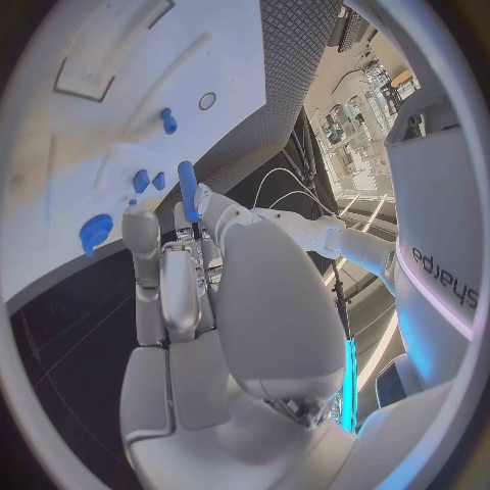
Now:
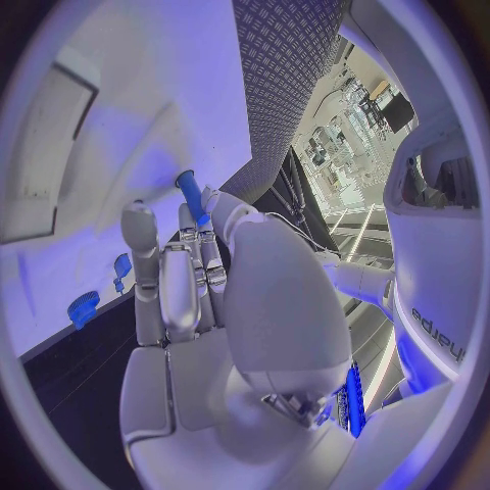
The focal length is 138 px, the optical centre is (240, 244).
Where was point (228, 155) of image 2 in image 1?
[245, 93]
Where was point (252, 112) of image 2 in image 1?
[268, 57]
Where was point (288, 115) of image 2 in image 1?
[300, 67]
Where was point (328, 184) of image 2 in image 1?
[342, 164]
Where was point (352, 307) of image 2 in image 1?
[354, 293]
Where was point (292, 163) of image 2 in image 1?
[306, 131]
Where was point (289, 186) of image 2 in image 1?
[301, 152]
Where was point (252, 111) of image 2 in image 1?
[268, 56]
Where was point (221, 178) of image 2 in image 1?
[237, 115]
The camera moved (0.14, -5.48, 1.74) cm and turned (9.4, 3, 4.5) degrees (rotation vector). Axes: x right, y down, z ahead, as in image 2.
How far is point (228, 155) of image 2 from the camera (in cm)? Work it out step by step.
Match in image 1: (245, 93)
Lens distortion: too large to triangulate
Depth by eye ≈ 15.6 cm
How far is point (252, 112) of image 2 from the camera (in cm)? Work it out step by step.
Match in image 1: (268, 57)
Lens distortion: too large to triangulate
Depth by eye ≈ 11.8 cm
